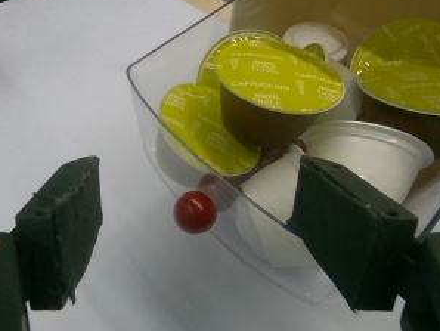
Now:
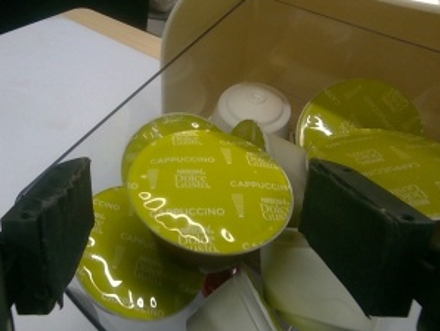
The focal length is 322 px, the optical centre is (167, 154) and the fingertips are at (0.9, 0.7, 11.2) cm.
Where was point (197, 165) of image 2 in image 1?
[269, 60]
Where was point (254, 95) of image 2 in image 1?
[318, 30]
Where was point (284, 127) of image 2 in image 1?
[341, 59]
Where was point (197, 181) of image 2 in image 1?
[269, 68]
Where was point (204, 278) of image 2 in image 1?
[259, 156]
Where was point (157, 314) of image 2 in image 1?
[221, 171]
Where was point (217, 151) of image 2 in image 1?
[286, 54]
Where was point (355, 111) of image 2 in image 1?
[409, 47]
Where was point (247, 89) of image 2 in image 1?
[311, 25]
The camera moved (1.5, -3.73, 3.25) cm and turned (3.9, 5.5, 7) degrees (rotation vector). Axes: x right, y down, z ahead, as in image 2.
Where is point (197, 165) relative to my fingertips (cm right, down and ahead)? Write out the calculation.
In image 1: (269, 60)
Lens distortion: small
Without the rotation = (269, 60) rotated by (-3.9, -5.5, -7) degrees = (224, 76)
Disparity in y = 76 − 165 = -89 px
Pixels from centre = 76 − 154 = -78 px
Depth = (focal length × move down − pixels from centre × move ahead) / disparity = (322 × (-3.73) − (-78) × 3.25) / (-89) = (-1201.06 − (-253.5)) / (-89) = -947.56 / (-89) = 10.6 cm
Right of the camera = (x − centre x) × depth / focal length = (197 − 167) × 10.6 / 322 = 1.0 cm
Down from the camera = (y − centre y) × depth / focal length = (165 − 154) × 10.6 / 322 = 0.4 cm
Offset = (right, down, depth) − fingertips = (1.0, 0.4, 10.6) − (0.9, 0.7, 11.2) = (0.1, -0.3, -0.6) cm
Between the fingers? yes
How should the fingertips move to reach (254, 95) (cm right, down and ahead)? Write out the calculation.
In image 1: (318, 30)
Lens distortion: small
Without the rotation = (318, 30) rotated by (-3.9, -5.5, -7) degrees = (265, 44)
Disparity in y = 44 − 95 = -51 px
Pixels from centre = 44 − 154 = -110 px
Depth = (focal length × move down − pixels from centre × move ahead) / disparity = (322 × (-3.73) − (-110) × 3.25) / (-51) = (-1201.06 − (-357.5)) / (-51) = -843.56 / (-51) = 16.5 cm
Right of the camera = (x − centre x) × depth / focal length = (254 − 167) × 16.5 / 322 = 4.5 cm
Down from the camera = (y − centre y) × depth / focal length = (95 − 154) × 16.5 / 322 = -3.0 cm
Offset = (right, down, depth) − fingertips = (4.5, -3.0, 16.5) − (0.9, 0.7, 11.2) = (3.6, -3.7, 5.3) cm
Between the fingers? no
